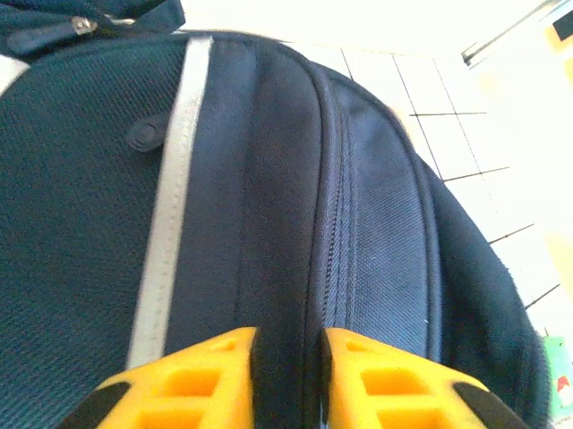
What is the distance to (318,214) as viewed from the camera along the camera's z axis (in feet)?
0.31

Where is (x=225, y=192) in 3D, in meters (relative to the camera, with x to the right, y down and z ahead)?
(-0.018, -0.007, 0.105)

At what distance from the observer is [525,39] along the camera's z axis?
23.44 inches

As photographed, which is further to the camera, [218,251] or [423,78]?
[423,78]

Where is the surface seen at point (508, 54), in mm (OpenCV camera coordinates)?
(397, -288, 623)

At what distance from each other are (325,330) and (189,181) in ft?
0.19

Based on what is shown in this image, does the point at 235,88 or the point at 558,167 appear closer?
the point at 235,88

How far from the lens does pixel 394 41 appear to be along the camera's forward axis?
0.53 m

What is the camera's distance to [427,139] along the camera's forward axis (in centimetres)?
48.8

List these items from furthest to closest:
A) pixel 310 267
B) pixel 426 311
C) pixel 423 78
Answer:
pixel 423 78
pixel 426 311
pixel 310 267

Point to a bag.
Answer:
(89, 224)

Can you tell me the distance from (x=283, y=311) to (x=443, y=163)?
471 mm

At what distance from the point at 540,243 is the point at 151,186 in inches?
25.22

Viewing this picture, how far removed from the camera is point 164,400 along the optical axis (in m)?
0.06

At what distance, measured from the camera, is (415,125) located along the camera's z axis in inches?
19.10

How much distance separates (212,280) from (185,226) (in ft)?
0.06

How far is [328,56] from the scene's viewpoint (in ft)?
1.43

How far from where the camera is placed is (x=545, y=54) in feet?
1.91
